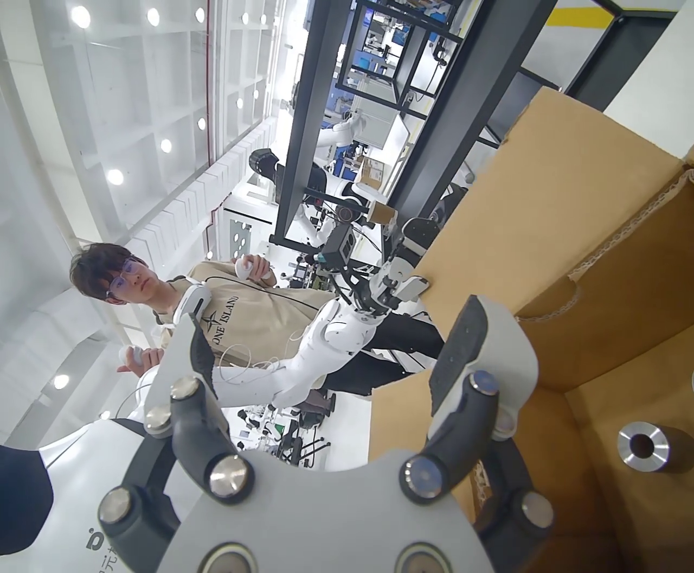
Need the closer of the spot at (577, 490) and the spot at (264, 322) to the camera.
the spot at (577, 490)
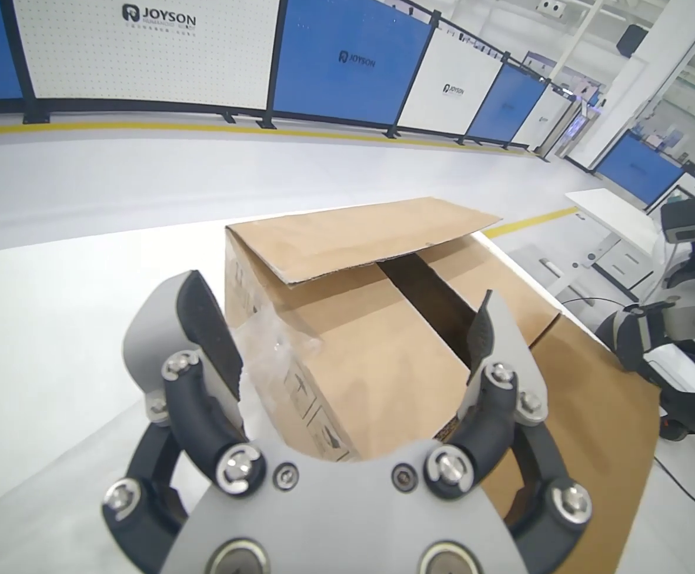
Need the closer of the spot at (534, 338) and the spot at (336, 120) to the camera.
the spot at (534, 338)
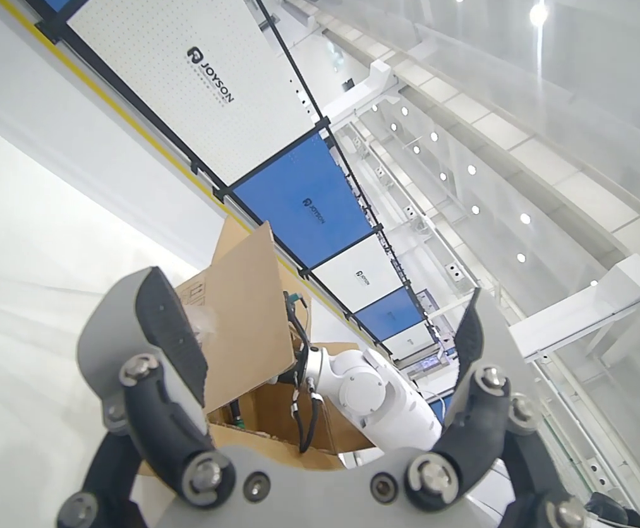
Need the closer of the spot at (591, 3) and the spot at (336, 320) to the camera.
the spot at (336, 320)
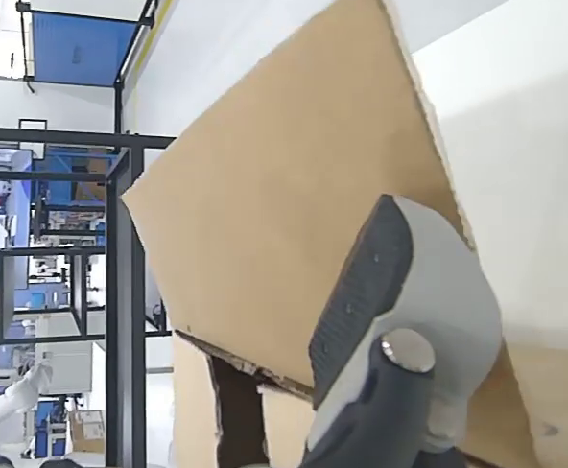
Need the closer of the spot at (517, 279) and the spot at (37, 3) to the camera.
the spot at (517, 279)
